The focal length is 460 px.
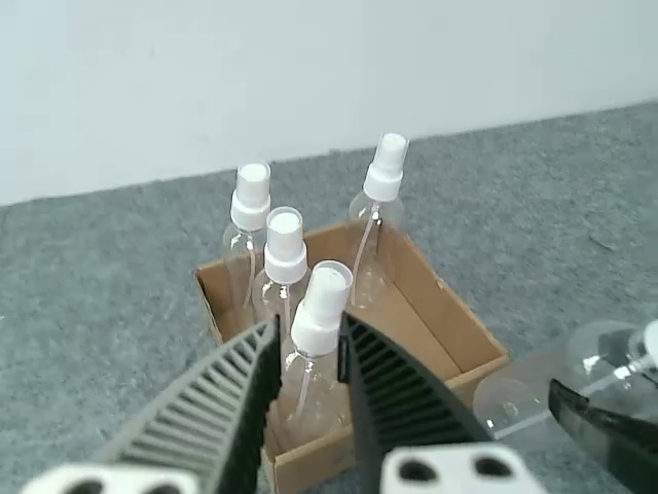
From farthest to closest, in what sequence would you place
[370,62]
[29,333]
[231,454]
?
[370,62] → [29,333] → [231,454]

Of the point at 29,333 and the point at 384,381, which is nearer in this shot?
the point at 384,381

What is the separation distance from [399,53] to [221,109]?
21.0 centimetres

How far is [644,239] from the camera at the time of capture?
470 millimetres

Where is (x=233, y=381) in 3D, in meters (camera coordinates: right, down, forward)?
(-0.020, 0.028, 0.100)

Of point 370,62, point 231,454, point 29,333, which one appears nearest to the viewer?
point 231,454

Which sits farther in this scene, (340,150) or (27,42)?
(340,150)

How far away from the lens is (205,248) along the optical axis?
0.443 m

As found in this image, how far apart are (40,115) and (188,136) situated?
0.463 ft

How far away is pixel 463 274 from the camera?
446mm

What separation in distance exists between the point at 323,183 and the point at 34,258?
0.296 m

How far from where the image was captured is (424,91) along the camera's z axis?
1.845ft

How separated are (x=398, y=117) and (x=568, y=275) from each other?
0.266 m

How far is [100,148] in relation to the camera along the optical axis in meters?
0.499

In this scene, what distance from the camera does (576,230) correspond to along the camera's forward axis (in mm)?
483

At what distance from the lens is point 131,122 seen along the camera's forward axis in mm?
489

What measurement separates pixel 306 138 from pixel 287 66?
8.8 cm

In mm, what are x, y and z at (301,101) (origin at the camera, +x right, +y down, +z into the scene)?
(-29, -170, 530)

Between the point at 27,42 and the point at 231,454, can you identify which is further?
the point at 27,42

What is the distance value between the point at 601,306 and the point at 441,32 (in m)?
0.332

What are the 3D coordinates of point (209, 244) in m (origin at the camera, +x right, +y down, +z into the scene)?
(-0.113, -0.006, 0.447)

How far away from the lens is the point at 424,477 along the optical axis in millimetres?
76

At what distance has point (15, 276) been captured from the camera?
1.368 feet
